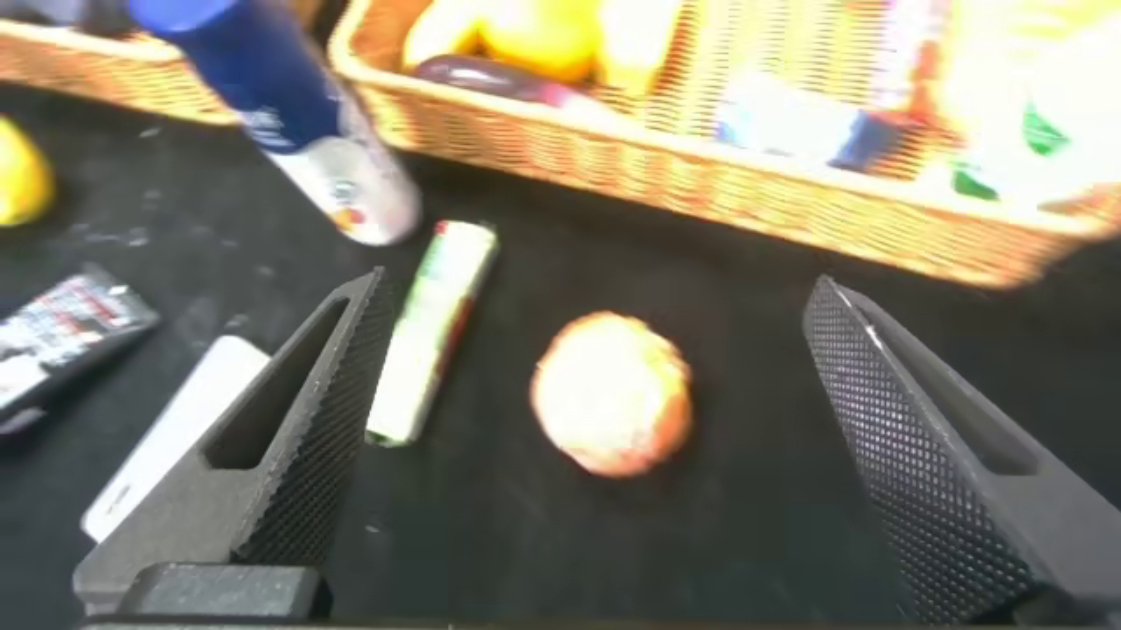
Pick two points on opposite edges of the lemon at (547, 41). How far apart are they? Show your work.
True size ≈ 6.8 cm
Edges: (484, 41), (598, 41)
Size in pixels = 598 - 484 = 114 px
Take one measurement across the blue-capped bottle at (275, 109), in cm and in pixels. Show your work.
True size ≈ 4.4 cm
Edges: (250, 135), (321, 65)
Size in pixels = √((321 - 250)² + (135 - 65)²) = 100 px
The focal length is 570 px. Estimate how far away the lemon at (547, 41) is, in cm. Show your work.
Distance = focal length · true size / size in pixels = 570 · 6.8 / 114 = 34.0 cm
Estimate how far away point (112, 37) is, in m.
0.428
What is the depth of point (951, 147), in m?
0.322
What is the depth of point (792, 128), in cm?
28.6
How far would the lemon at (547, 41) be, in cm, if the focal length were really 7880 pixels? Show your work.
Distance = focal length · true size / size in pixels = 7880 · 6.8 / 114 = 470.0 cm
